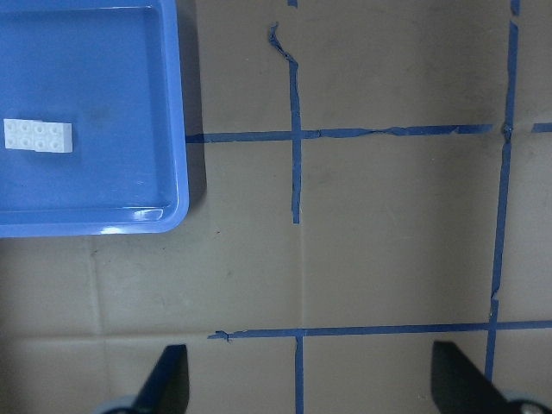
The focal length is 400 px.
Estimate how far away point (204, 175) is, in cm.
45.8
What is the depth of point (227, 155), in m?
0.45
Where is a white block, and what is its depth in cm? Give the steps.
Location: (33, 135)
Edge pixels: (37, 151), (39, 121)
Size in the image = sqrt((39 - 37)^2 + (151 - 121)^2) = 30 px
Actual size: about 3.2 cm
Depth = focal length * actual size / size in the image = 400 * 3.2 / 30 = 42.7 cm
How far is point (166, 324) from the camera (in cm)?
49.4
